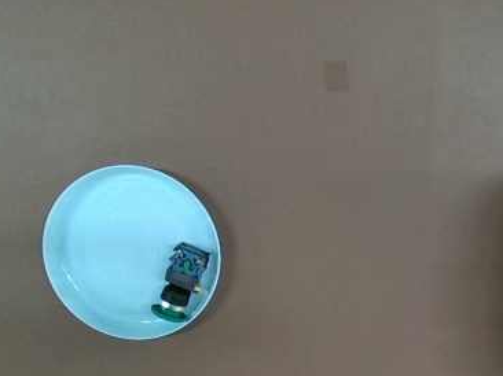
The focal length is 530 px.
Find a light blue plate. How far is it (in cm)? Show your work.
Location: (116, 224)
Endpoints: (68, 188), (195, 316)
Size in pixels = √((195 - 68)² + (316 - 188)²) = 180 px
Real size ≈ 18.3 cm
Distance from the camera = focal length × real size / size in pixels = 530 × 18.3 / 180 = 53.9 cm
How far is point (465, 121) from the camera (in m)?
0.542
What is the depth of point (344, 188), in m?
0.555
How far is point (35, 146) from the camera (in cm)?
54.8
